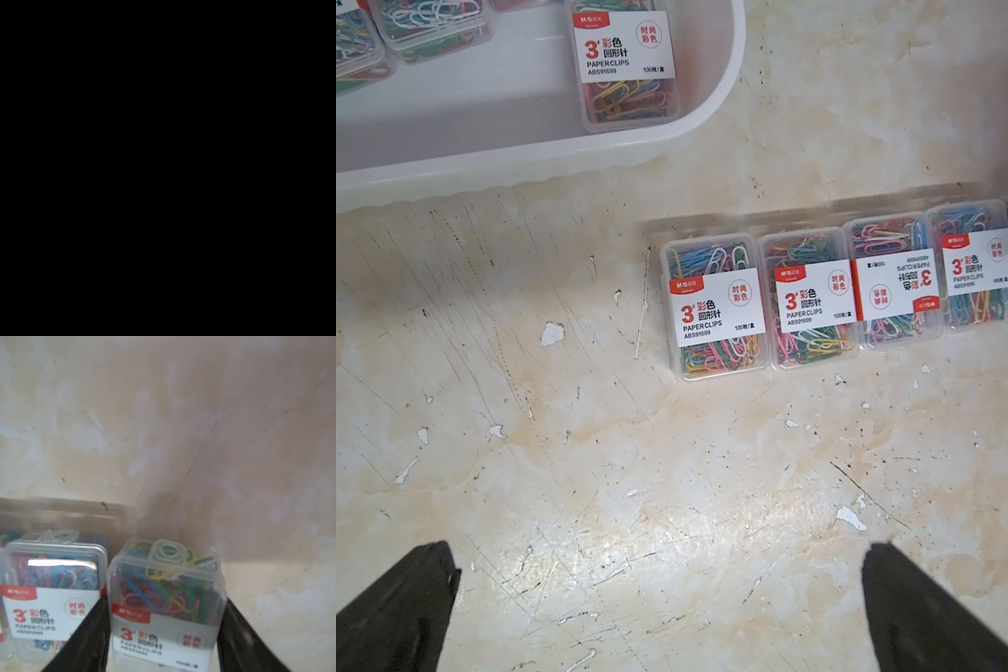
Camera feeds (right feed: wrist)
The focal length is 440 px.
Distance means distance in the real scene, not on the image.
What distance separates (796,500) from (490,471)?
0.573ft

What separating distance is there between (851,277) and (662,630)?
210mm

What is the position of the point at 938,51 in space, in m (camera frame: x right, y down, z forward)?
(0.170, -0.170, 0.288)

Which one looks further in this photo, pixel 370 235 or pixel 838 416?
pixel 838 416

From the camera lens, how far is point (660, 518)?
0.817 feet

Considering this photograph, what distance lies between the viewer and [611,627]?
24.4 cm

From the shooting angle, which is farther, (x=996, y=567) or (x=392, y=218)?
(x=996, y=567)

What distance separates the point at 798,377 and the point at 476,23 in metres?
0.245

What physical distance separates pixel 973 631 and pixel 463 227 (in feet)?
0.774

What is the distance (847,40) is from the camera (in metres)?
0.273

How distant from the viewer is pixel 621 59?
0.212 m

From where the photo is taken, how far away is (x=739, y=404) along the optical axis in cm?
25.9

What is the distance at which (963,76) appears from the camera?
29.2 centimetres

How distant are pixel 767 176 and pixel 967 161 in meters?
0.139

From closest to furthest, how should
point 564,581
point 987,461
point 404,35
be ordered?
point 404,35 < point 564,581 < point 987,461

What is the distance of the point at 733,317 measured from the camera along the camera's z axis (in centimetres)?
23.0

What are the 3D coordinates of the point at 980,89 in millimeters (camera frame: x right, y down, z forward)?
(200, -151, 295)

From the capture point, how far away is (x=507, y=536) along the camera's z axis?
23.0 cm

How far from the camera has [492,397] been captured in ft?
0.744

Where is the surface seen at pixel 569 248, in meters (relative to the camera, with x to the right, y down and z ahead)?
(-0.056, -0.045, 0.235)

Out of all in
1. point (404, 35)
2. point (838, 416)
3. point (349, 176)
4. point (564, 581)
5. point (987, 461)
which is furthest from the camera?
point (987, 461)

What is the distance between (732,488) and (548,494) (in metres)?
0.103

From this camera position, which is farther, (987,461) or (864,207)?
(987,461)
